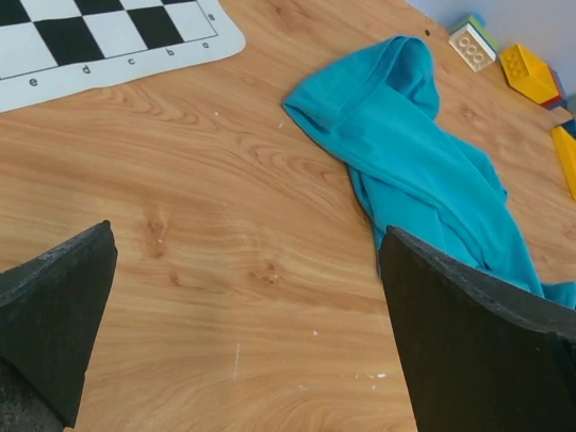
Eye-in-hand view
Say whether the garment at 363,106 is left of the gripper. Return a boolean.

false

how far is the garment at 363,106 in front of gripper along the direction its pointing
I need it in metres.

About 0.256 m along the axis.

